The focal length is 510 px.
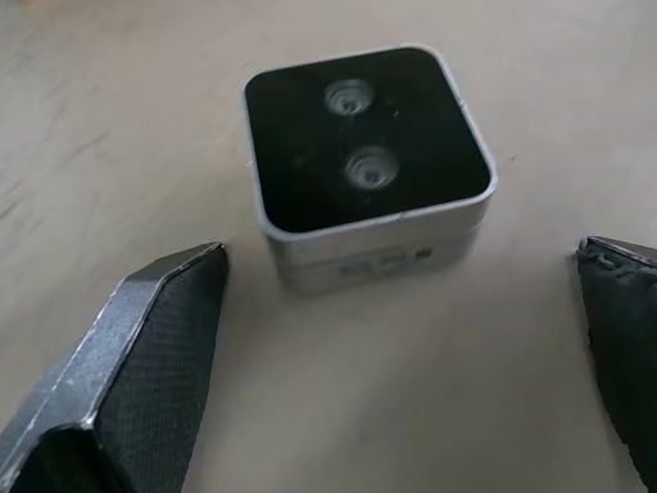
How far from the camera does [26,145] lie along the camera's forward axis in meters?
0.124

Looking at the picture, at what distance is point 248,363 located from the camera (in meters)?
0.096

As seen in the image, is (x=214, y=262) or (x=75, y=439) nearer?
(x=75, y=439)

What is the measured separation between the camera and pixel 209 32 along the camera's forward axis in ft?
0.462

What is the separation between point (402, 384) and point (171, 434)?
0.134 ft

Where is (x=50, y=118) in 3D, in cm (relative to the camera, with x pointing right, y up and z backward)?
(-6.9, 3.2, -12.8)

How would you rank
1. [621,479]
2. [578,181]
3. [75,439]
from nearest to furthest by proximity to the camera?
1. [75,439]
2. [621,479]
3. [578,181]

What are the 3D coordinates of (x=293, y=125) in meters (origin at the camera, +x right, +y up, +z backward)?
(-0.007, 0.023, -0.097)

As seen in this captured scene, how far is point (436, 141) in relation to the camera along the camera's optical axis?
94 mm

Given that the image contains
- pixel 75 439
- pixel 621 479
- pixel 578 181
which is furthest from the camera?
pixel 578 181

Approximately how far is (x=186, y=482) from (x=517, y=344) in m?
0.063

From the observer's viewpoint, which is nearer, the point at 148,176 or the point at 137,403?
the point at 137,403

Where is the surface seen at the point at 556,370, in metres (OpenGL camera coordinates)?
(0.042, -0.023, -0.094)

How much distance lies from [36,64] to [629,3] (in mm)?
173

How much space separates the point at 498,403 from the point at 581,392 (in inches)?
0.62

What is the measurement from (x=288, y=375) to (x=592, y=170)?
83mm

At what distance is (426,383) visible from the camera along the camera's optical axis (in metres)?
0.093

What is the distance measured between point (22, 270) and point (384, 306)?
7.5 centimetres

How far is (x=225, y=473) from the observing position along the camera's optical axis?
0.086 m

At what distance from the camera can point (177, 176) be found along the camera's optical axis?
0.383 ft

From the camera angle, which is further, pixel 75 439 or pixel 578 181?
pixel 578 181

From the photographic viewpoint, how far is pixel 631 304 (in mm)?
76

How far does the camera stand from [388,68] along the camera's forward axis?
0.105m
